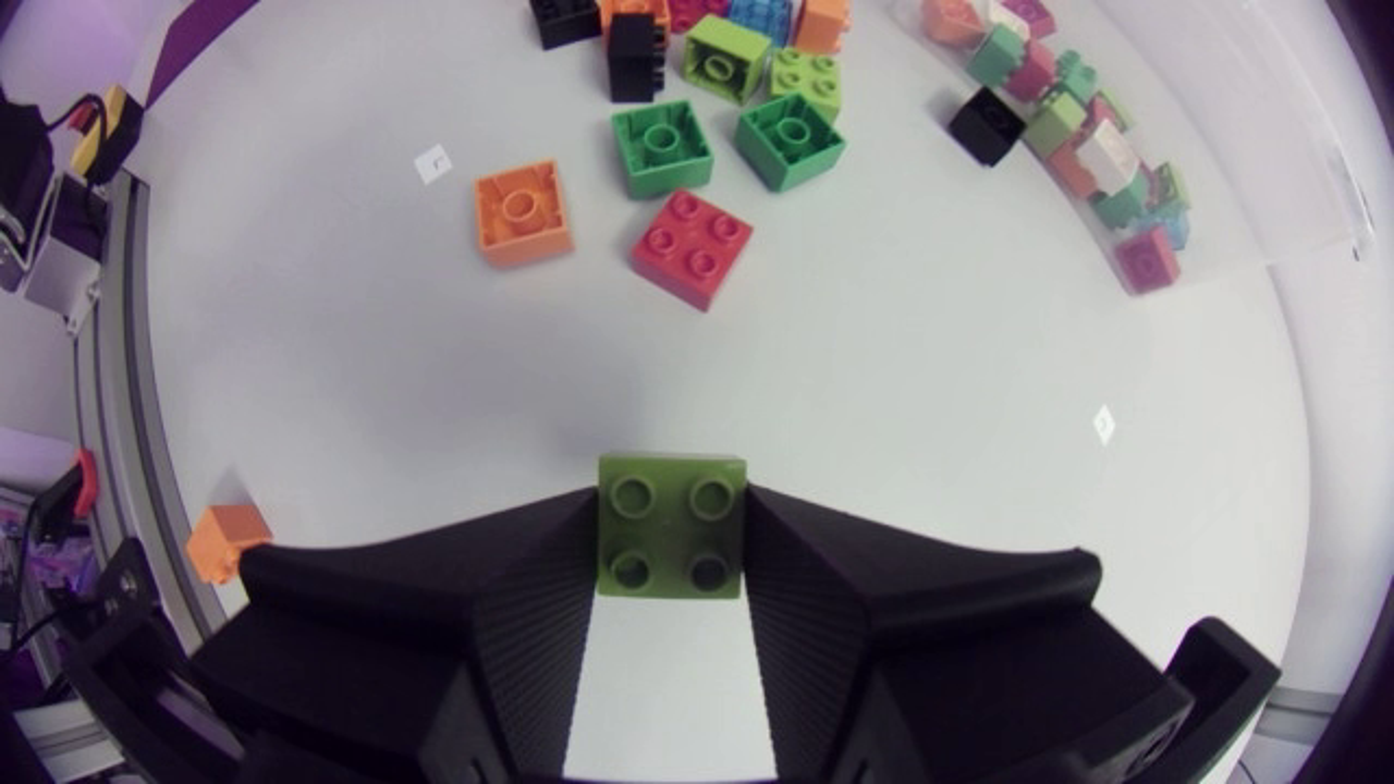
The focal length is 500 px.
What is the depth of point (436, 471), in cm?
16.6
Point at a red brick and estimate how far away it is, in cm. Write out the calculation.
Location: (695, 240)
Edges: (651, 224), (728, 270)
Apparent size = √((728 − 651)² + (270 − 224)²) = 90 px
Physical size ≈ 3.0 cm
Depth = focal length × physical size ÷ apparent size = 500 × 3.0 ÷ 90 = 16.7 cm
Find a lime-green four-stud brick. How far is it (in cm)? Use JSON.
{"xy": [669, 519], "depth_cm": 9.7}
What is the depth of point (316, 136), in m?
0.195
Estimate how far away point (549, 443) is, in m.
0.170
